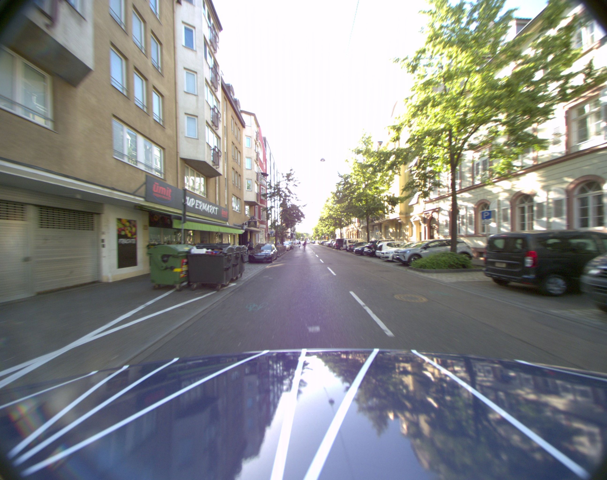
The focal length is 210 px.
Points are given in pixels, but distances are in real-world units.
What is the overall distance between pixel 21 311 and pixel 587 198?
20.2 metres

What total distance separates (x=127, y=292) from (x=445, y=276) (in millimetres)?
12753

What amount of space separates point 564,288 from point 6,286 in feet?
47.8

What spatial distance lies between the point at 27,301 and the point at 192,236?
8.98m

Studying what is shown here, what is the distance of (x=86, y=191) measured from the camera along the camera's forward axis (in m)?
6.10

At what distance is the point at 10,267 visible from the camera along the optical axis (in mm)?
5604

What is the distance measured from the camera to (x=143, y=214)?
9.76m

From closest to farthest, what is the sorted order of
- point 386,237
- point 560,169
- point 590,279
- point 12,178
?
point 590,279 < point 12,178 < point 560,169 < point 386,237

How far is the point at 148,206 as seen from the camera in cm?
853

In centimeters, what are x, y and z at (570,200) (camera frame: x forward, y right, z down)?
(991, 1236, -193)

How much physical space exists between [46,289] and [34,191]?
10.1ft

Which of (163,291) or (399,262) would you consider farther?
(399,262)

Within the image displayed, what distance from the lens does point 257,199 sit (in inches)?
1119

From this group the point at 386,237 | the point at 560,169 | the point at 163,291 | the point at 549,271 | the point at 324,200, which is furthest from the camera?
the point at 324,200

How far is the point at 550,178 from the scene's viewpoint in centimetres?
1063

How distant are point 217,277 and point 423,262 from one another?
1007 cm

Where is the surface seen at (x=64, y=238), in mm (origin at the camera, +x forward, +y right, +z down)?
(6943, -7819, -109)

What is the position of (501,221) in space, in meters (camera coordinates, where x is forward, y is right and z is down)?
(13.41, 12.35, -1.34)

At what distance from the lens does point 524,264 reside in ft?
19.1

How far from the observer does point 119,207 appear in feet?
26.5

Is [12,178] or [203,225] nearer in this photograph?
[12,178]

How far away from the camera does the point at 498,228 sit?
44.3 ft

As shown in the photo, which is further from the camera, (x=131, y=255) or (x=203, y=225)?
(x=203, y=225)
